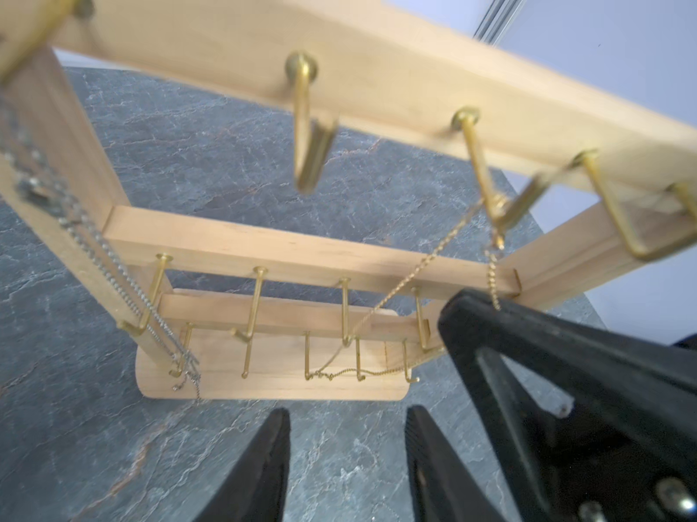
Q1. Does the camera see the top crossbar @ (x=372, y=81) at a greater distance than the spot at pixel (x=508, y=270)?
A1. No.

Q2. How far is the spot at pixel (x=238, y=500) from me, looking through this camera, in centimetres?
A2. Approx. 6 centimetres.

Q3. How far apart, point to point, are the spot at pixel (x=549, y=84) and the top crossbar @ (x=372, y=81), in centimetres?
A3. Approx. 4 centimetres.

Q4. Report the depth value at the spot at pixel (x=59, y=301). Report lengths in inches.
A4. Approx. 10 inches.

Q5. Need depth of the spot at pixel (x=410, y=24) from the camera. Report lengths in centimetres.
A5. Approx. 6 centimetres.

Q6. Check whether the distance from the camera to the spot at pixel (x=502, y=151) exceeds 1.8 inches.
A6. Yes.

